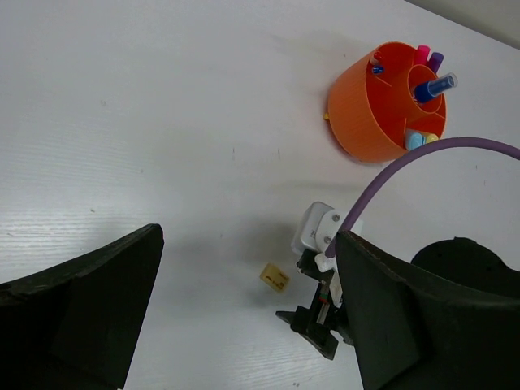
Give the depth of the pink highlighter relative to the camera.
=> 16.2 inches
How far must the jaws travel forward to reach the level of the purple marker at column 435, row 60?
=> 12.7 inches
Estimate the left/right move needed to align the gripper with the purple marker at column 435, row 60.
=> right 9.2 inches
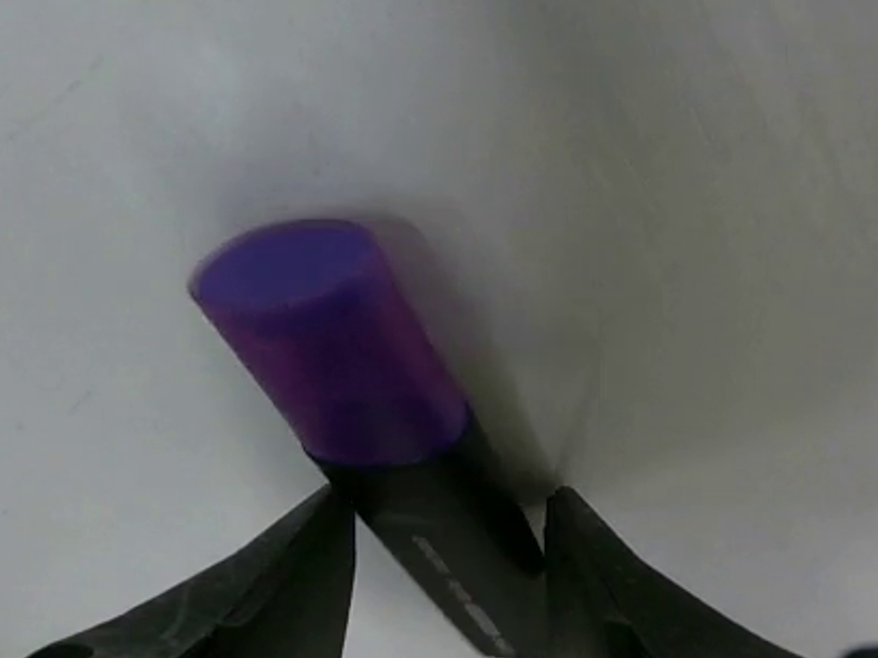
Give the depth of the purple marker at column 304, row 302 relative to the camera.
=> 3.9 inches
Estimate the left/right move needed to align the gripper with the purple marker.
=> left 0.6 inches
